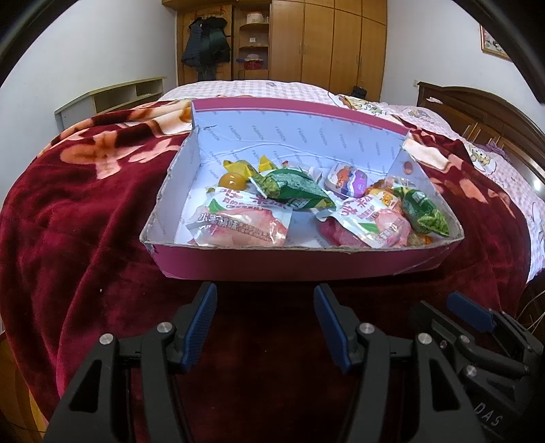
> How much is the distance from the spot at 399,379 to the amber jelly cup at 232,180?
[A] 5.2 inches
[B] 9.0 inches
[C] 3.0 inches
B
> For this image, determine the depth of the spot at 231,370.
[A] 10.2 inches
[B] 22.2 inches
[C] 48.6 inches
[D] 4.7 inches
D
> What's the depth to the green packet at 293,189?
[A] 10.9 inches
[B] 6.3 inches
B
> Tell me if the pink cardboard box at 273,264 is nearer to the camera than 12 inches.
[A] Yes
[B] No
A
